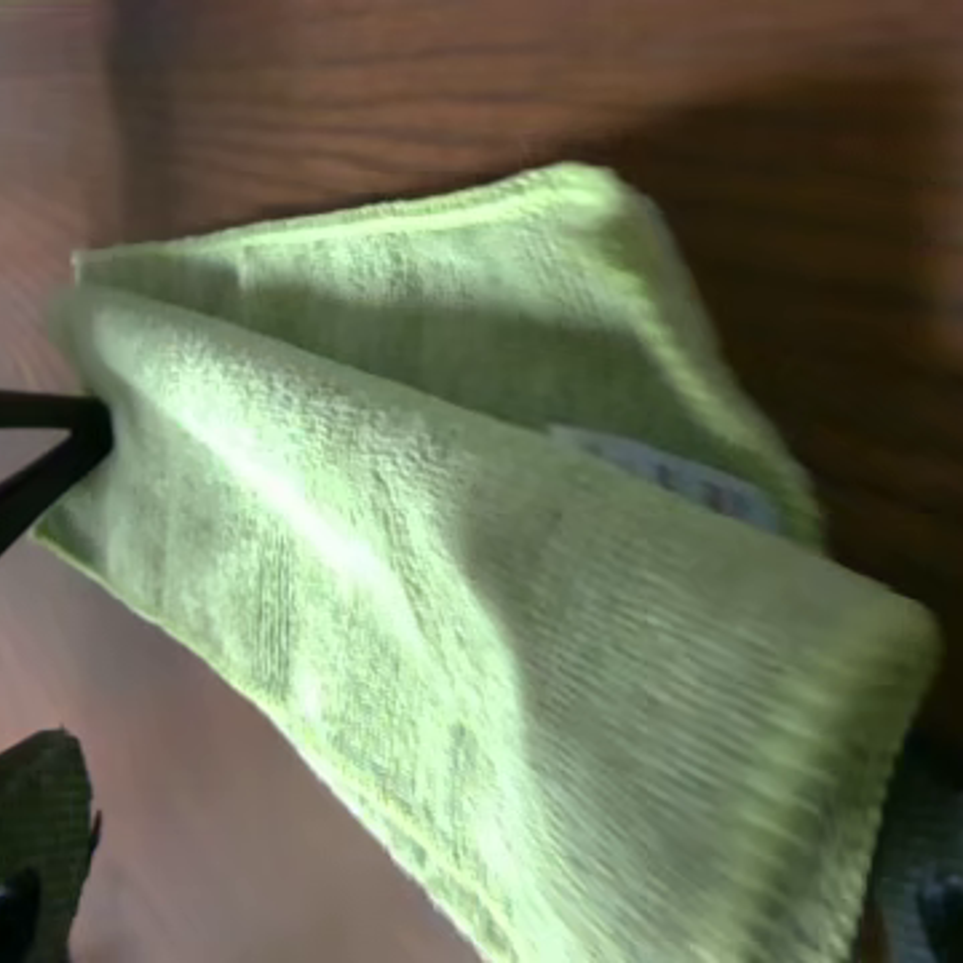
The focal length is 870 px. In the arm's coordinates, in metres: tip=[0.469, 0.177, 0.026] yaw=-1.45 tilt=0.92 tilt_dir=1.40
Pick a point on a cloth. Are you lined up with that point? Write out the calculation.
Cloth: at (579, 672)
Where the gripper would land if lowered vertically: (527, 770)
Error right in the picture ≈ 0.006 m
Error up in the picture ≈ 0.013 m
Picture right, in the arm's axes = (cos(yaw), sin(yaw)) = (cos(-1.45), sin(-1.45)) = (0.121, -0.993)
Picture up, in the arm's axes = (-sin(yaw), cos(yaw)) = (0.993, 0.121)
Move = error right · picture right + error up · picture up = 0.006 · (0.121, -0.993) + 0.013 · (0.993, 0.121) = (0.014, -0.004) m
Goal = tip + move = (0.469, 0.177) + (0.014, -0.004) = (0.483, 0.173) m
Length of the move = √(0.014² + (-0.004)²) = 0.015 m
Lined up (within 0.02 m)? 0.015 < 0.02, so yes
